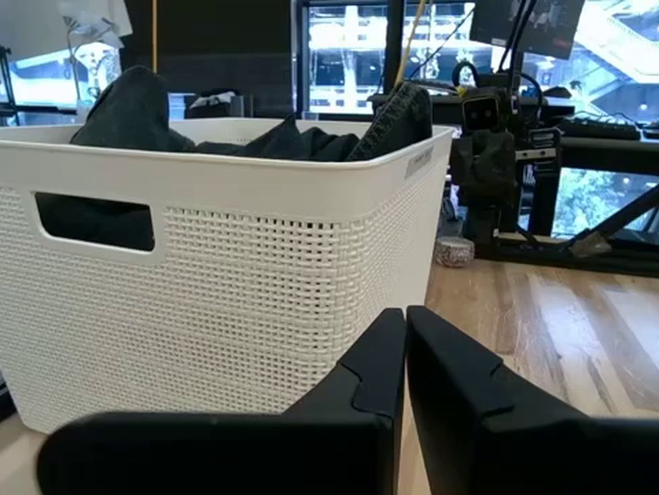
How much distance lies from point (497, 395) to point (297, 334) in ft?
0.584

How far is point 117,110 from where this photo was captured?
32.1 centimetres

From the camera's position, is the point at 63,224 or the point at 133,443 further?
the point at 63,224

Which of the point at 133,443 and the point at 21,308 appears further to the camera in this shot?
the point at 21,308

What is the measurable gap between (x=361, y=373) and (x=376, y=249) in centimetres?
16.1

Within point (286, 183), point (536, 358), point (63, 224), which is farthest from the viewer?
point (536, 358)

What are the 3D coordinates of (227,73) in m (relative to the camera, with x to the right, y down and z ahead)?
(-0.756, -1.293, 3.348)

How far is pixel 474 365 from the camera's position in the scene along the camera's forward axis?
0.070 m

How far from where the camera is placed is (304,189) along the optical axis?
0.205 meters

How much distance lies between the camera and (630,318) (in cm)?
53.1

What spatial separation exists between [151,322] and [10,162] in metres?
0.121

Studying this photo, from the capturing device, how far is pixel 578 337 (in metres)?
0.486

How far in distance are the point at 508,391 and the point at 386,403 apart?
0.018 m

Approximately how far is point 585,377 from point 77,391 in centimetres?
43.6

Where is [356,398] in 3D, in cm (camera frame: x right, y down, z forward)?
(0.4, 2.1, 6.0)

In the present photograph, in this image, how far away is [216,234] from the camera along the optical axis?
0.229 m

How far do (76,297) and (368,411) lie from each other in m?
0.278

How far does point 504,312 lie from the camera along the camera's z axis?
0.538m

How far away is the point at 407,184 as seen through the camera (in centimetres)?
26.1

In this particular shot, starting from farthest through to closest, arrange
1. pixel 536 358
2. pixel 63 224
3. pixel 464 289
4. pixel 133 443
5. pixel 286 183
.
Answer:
pixel 464 289
pixel 536 358
pixel 63 224
pixel 286 183
pixel 133 443

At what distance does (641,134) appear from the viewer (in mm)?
988

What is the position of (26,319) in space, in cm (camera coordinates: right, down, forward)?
(-20.4, 4.9, 30.7)

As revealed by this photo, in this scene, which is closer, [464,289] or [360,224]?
[360,224]
